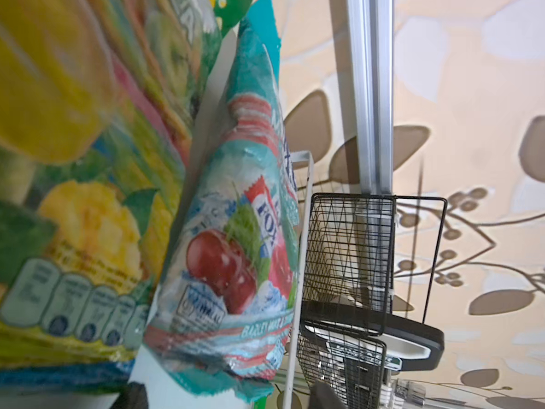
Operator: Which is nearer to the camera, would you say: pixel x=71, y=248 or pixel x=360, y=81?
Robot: Pixel x=71, y=248.
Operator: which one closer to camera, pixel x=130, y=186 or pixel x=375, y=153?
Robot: Pixel x=130, y=186.
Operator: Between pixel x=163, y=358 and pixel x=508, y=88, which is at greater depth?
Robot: Pixel x=508, y=88.
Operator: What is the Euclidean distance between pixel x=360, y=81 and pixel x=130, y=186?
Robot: Around 25 cm.
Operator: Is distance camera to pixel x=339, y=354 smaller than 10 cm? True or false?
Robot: False.
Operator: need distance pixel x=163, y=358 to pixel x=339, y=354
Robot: Around 30 cm.
